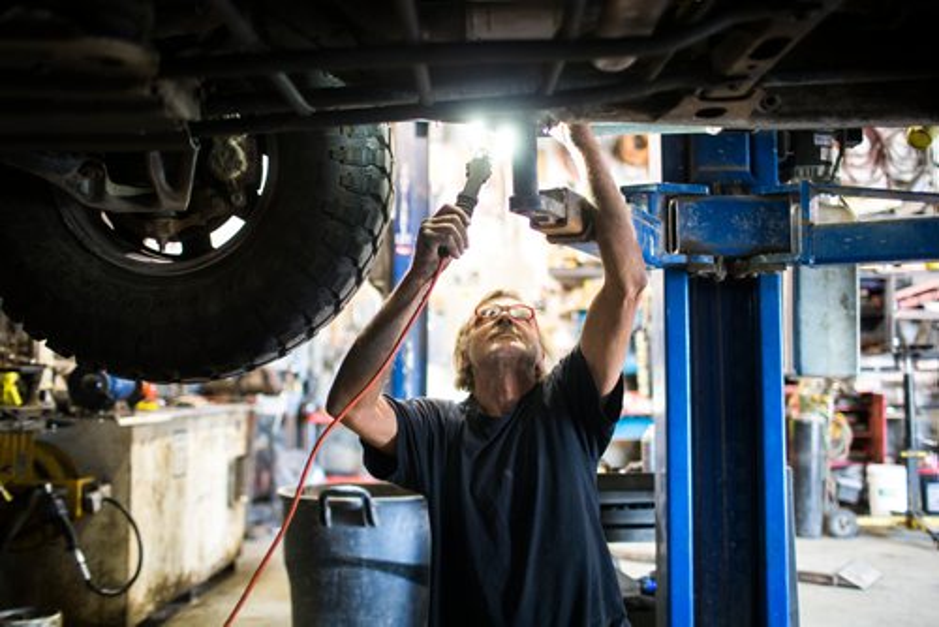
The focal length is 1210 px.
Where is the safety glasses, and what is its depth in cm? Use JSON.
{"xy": [504, 308], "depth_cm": 311.5}
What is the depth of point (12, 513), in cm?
394.9
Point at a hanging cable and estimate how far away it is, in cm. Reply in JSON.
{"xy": [139, 556], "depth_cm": 407.0}
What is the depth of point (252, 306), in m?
2.50
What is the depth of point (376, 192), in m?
2.54
